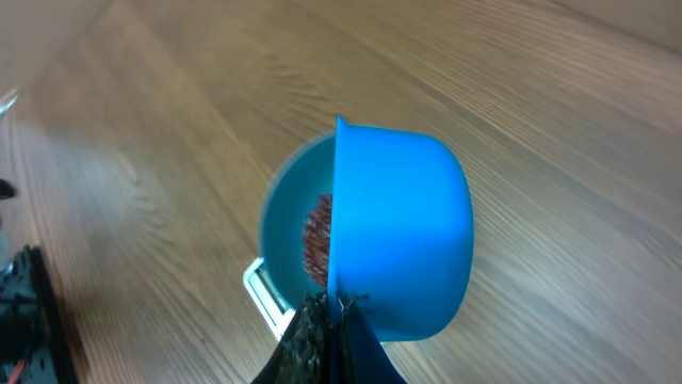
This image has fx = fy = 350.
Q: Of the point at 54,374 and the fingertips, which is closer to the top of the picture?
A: the fingertips
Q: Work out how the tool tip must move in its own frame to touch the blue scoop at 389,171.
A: 0.016 m right, 0.031 m up, 0.030 m forward
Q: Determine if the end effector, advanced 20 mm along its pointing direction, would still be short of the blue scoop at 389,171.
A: yep
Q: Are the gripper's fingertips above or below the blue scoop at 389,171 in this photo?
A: below
